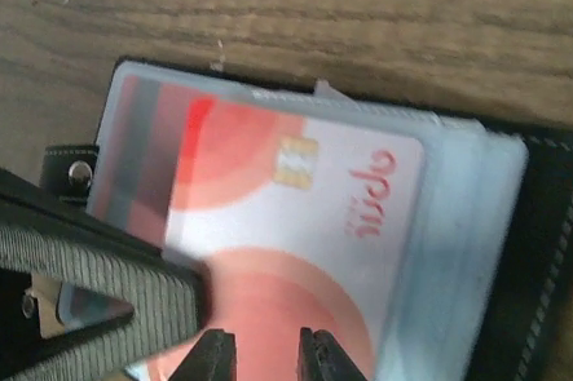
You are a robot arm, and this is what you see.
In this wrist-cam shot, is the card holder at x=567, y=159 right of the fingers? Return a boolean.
True

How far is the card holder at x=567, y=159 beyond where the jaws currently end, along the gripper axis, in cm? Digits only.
2.3

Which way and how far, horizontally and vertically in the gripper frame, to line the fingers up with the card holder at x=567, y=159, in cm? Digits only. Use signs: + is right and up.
[6.1, 3.2]

